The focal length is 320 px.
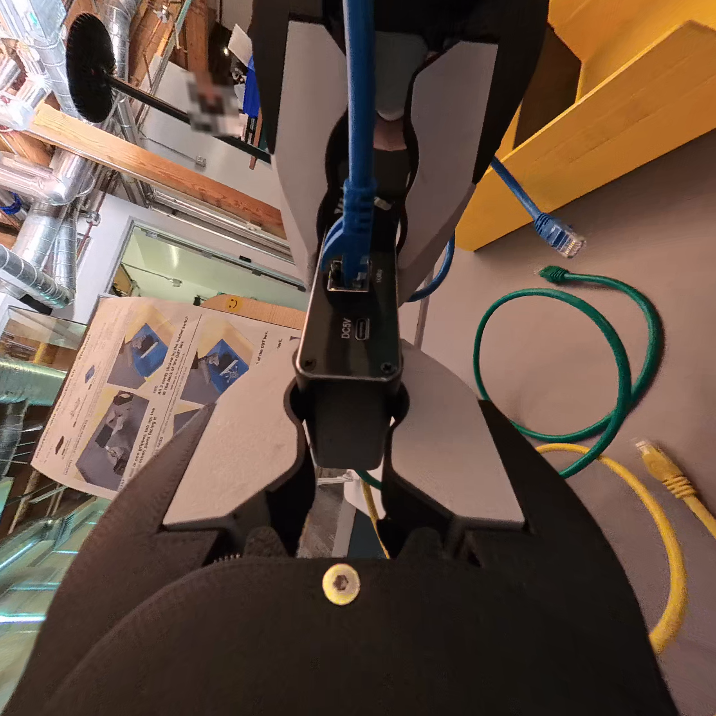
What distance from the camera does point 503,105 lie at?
112 millimetres

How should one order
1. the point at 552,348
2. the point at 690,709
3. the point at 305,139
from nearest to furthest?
the point at 305,139 < the point at 690,709 < the point at 552,348

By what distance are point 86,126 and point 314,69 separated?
11.452 feet

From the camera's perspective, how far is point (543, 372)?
0.31 m

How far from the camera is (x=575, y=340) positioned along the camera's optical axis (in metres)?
0.29

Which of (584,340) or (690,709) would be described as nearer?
(690,709)

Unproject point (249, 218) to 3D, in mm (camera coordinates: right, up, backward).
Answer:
(-989, 1257, -2868)

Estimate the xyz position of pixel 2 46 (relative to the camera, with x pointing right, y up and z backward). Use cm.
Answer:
(-232.6, 202.9, -206.0)

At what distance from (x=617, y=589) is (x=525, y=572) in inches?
0.57

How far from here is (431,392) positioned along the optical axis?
9.7cm

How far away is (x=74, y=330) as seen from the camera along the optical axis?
2608 mm

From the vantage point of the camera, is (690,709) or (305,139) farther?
(690,709)

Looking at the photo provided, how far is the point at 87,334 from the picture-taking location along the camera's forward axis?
524mm

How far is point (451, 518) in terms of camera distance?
6.3 cm

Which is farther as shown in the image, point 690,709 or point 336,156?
point 690,709

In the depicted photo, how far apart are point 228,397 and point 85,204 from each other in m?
4.52

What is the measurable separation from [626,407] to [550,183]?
227 millimetres

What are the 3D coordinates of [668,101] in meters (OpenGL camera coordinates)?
(0.218, 0.179, -0.231)

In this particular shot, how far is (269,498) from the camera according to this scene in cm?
6.6

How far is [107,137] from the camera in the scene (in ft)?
8.04

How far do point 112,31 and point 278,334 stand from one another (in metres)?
4.51

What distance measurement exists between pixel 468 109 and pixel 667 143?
10.59 inches

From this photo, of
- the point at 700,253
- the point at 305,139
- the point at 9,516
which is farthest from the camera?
the point at 9,516
